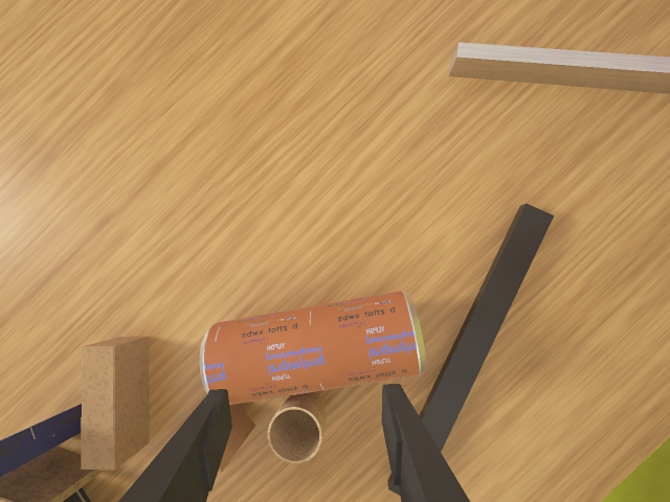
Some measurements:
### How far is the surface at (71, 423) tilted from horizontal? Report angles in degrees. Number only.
90

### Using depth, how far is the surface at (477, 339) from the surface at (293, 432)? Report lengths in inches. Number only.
6

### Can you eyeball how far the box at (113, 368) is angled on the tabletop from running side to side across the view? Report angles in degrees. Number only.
88

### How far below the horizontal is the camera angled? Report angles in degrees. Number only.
84

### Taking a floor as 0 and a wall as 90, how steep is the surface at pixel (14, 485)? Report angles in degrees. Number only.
90

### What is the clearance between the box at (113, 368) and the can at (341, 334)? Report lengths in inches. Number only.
2

